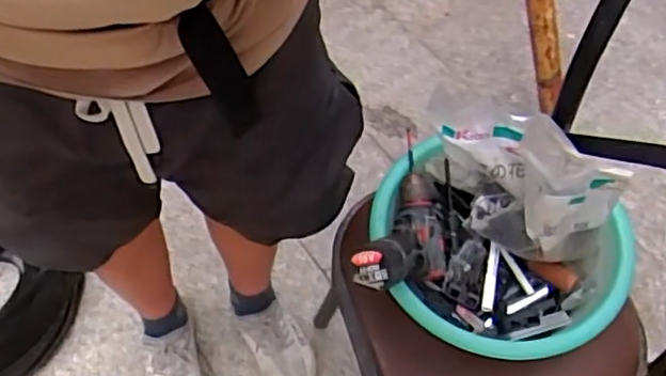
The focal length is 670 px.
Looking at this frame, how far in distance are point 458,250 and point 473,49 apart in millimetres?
1098

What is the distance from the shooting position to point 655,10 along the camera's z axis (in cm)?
184.3

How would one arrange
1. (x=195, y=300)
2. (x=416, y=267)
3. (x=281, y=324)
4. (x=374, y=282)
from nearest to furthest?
(x=374, y=282), (x=416, y=267), (x=281, y=324), (x=195, y=300)

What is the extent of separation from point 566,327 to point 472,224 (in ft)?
0.568

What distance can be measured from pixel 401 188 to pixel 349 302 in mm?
177

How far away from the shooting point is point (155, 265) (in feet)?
3.605

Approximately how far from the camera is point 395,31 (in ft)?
6.164

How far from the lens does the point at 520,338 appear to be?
0.838m

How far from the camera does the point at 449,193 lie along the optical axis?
2.940ft

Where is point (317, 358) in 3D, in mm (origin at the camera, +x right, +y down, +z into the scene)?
(-30, 334, 1323)

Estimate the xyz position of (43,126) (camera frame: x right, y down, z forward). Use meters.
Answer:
(-0.262, -0.056, 0.611)

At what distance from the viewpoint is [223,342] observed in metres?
1.363

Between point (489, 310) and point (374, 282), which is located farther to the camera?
point (489, 310)

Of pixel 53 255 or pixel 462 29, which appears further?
pixel 462 29

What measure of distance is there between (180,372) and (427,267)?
2.013ft

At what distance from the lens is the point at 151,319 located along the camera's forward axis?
1256 mm

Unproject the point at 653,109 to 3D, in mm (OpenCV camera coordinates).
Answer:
(811, -198, 1707)

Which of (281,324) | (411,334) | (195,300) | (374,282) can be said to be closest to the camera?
(374,282)

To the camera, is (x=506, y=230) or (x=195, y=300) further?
(x=195, y=300)

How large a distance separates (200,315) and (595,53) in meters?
0.927

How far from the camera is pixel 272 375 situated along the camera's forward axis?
1269mm

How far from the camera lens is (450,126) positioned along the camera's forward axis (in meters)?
0.857

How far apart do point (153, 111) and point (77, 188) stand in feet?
0.582
